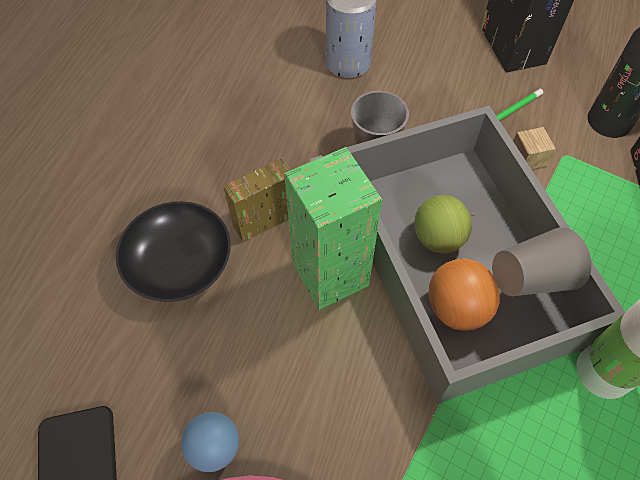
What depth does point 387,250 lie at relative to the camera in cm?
66.0

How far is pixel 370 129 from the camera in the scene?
32.20 inches

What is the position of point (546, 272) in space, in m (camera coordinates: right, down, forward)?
(0.227, 0.033, 0.614)

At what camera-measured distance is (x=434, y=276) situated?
26.19 inches

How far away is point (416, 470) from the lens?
62.0 centimetres

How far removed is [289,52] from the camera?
912mm

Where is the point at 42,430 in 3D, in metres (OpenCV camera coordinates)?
(-0.287, 0.197, 0.634)

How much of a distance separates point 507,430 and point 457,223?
22.6cm

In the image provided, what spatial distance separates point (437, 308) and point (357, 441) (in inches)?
6.39

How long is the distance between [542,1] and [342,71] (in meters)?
0.275

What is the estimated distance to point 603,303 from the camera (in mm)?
639

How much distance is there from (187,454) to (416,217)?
1.171ft

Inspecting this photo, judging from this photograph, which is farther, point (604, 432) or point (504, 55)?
point (504, 55)

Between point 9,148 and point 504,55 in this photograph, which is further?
point 504,55

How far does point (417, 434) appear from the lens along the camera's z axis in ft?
2.094

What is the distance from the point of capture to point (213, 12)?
37.62 inches

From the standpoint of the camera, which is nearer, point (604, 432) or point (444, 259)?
point (604, 432)
